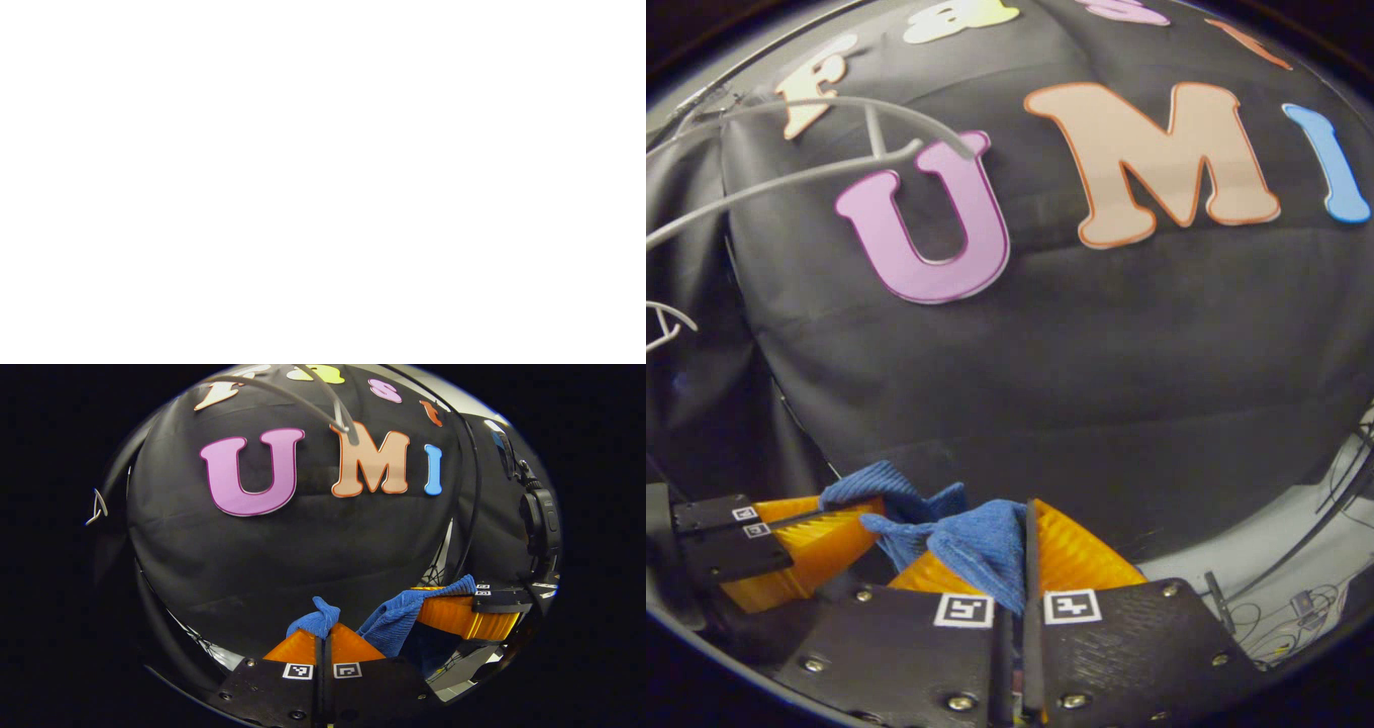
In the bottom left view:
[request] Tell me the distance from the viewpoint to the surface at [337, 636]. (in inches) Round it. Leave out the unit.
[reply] 4
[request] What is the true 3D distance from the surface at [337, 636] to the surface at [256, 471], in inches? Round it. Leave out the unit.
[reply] 18
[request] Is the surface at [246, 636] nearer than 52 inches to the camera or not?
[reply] Yes.
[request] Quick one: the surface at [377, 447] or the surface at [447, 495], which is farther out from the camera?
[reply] surface at [447, 495]
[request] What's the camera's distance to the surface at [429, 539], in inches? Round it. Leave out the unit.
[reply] 25
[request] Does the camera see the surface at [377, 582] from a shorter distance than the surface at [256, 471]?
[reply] No.
